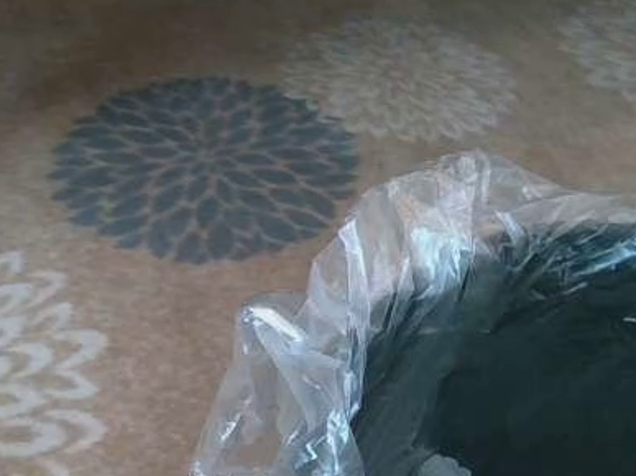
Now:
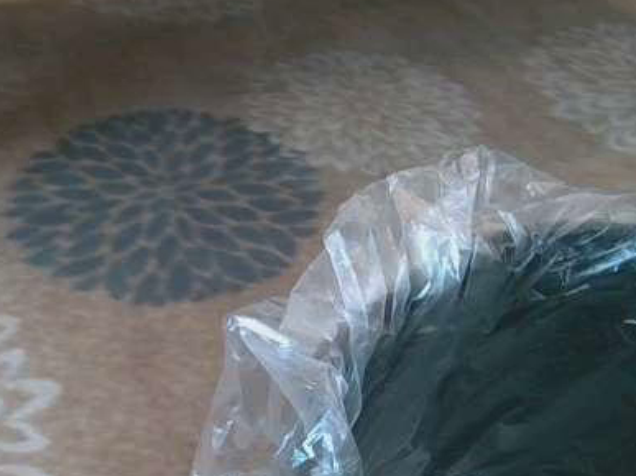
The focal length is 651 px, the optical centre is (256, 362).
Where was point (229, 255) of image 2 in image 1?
[268, 216]
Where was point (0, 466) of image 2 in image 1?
[52, 411]
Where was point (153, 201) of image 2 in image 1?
[193, 164]
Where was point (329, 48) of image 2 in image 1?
[364, 18]
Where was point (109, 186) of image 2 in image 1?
[149, 150]
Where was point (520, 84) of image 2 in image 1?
[556, 53]
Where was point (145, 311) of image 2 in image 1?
[187, 268]
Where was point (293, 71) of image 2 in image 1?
[328, 40]
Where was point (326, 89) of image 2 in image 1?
[361, 58]
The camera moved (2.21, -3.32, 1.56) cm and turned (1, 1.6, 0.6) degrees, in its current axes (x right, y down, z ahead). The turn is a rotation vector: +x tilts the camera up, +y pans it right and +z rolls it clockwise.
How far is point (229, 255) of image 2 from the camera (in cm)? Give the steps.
In image 1: (268, 216)
Lens distortion: small
With the camera's turn undone = (268, 216) rotated by (-1, -1.6, -0.6) degrees = (248, 228)
Shift in y = 228 - 255 = -27 px
Pixels from centre = 228 - 362 = -134 px
Depth = (focal length * move down - pixels from centre * move ahead) / shift = (651 * (-3.32) - (-134) * 1.56) / (-27) = (-2161.32 - (-209.04)) / (-27) = -1952.28 / (-27) = 72.3 cm
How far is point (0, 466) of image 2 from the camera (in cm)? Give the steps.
In image 1: (52, 411)
Lens distortion: small
With the camera's turn undone = (52, 411) rotated by (-1, -1.6, -0.6) degrees = (32, 425)
Shift in y = 425 - 466 = -41 px
Pixels from centre = 425 - 362 = 63 px
Depth = (focal length * move down - pixels from centre * move ahead) / shift = (651 * (-3.32) - 63 * 1.56) / (-41) = (-2161.32 - 98.28) / (-41) = -2259.6 / (-41) = 55.1 cm
